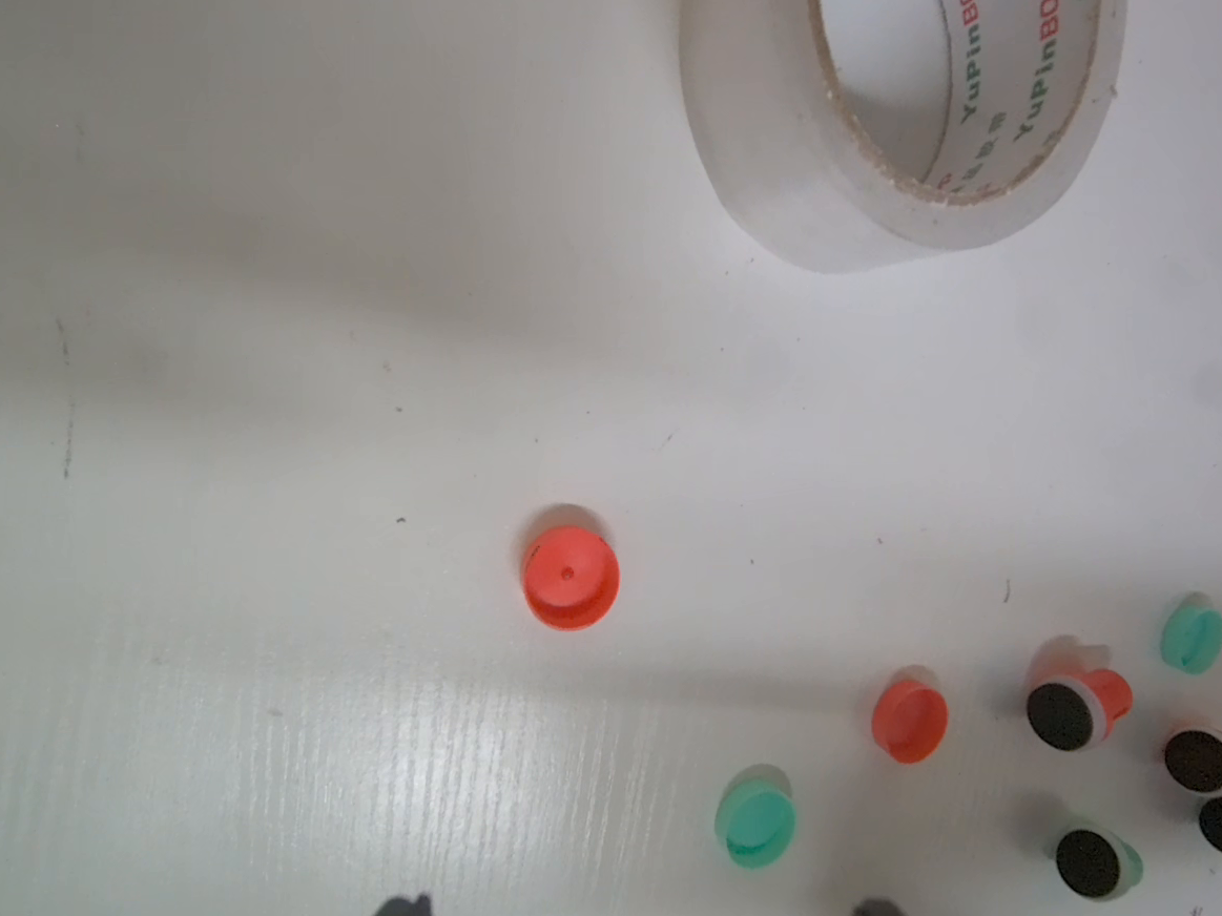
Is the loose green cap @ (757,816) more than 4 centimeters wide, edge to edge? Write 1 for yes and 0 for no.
0
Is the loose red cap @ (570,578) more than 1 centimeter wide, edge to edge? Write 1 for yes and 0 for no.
1
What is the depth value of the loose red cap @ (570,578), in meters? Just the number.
0.193
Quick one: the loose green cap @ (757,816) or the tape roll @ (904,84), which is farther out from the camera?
loose green cap
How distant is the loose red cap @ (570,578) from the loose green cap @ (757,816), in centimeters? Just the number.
10.2
